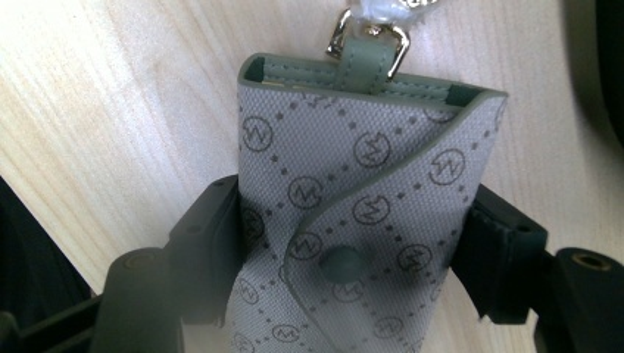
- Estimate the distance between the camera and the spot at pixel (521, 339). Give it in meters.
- 0.120 meters
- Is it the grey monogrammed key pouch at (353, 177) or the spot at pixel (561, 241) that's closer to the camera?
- the grey monogrammed key pouch at (353, 177)
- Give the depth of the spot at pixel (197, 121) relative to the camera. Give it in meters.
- 0.097 meters
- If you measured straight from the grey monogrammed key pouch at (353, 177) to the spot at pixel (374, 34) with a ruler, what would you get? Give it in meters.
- 0.032 meters
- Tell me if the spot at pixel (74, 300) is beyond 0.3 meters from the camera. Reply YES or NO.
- NO
